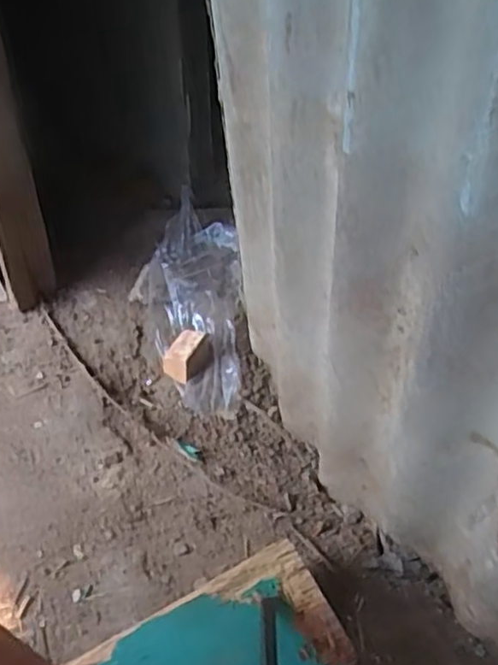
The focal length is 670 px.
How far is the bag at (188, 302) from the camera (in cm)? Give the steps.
Edge pixels: (188, 194), (188, 409)
True span ≈ 22.5 cm
Apparent span = 409 - 194 = 215 px
Depth = focal length * true span / apparent span = 670 * 22.5 / 215 = 70.1 cm
